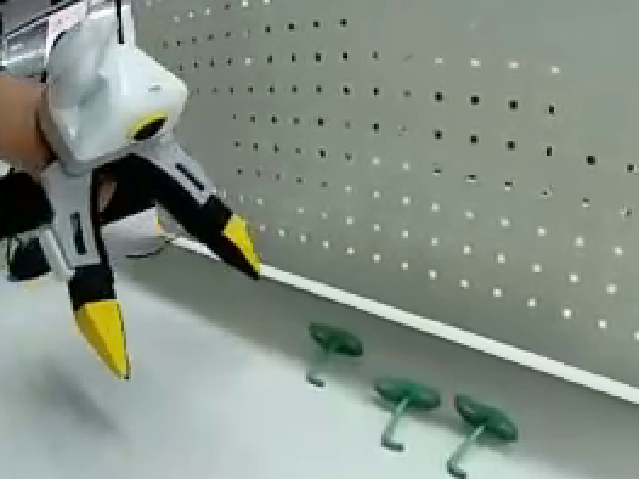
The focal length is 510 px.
- distance from the surface at (574, 477) to the surface at (37, 76) in cm?
= 97.4
- What's the camera's distance to the surface at (577, 348) in cm?
= 31.0
- Next: the surface at (574, 477) or the surface at (74, 183), which is closer to the camera?
= surface at (574, 477)
- Please estimate how far the surface at (74, 183) lies from the surface at (584, 122). (in cm)
= 30.3
- What's the camera depth reading for the surface at (37, 76) in cm?
= 80.9
- Depth to the surface at (606, 404), please. (in cm)
= 28.9
